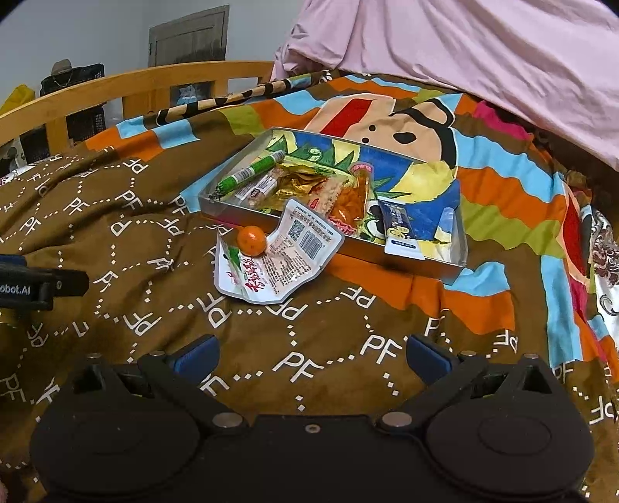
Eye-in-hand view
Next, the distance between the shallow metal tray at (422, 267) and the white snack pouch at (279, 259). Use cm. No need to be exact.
16 centimeters
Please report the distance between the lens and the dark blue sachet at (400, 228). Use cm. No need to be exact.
33 centimeters
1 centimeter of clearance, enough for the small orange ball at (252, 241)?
No
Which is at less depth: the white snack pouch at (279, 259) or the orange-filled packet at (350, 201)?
The white snack pouch
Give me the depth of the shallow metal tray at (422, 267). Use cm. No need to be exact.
32 centimeters
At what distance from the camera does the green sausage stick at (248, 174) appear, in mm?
357 millimeters
